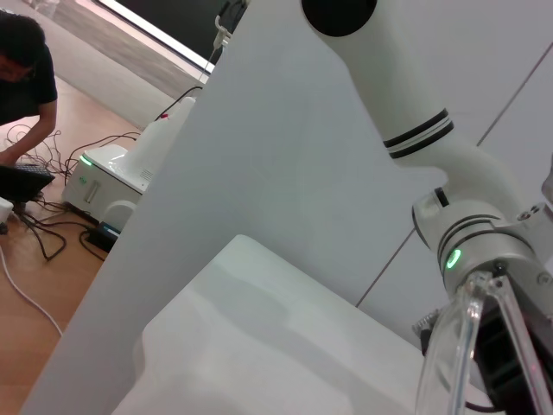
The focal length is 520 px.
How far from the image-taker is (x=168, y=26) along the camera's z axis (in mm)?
3799

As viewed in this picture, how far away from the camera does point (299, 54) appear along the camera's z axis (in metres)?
0.73

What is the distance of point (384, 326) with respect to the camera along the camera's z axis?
2.615 feet

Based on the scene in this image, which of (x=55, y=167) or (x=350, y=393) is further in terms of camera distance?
(x=55, y=167)

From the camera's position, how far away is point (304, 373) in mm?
543

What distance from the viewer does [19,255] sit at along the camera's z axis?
4.995ft

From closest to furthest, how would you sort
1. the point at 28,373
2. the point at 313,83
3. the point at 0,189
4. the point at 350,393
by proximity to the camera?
the point at 350,393 < the point at 313,83 < the point at 28,373 < the point at 0,189

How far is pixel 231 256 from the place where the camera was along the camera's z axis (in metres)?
0.68

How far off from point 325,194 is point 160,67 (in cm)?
304.9

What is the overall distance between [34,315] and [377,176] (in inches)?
39.91

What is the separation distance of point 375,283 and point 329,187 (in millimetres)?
161

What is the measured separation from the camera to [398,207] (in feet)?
2.48

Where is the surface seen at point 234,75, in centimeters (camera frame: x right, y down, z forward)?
(-6.7, -18.9, 74.3)

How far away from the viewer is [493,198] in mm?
430

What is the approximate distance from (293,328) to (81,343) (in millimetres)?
432

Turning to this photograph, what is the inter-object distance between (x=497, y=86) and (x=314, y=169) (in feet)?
0.88

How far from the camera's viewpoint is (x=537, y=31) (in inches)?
27.12

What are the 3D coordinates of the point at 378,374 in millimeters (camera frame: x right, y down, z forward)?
(118, 203, 643)

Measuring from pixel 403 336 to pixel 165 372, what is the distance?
0.48 m

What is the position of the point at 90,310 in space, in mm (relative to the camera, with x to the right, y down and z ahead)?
(-309, 164, 850)

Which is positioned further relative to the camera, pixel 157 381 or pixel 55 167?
pixel 55 167

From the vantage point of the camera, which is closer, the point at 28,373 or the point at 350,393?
the point at 350,393

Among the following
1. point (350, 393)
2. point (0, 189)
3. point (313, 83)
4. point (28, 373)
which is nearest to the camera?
point (350, 393)
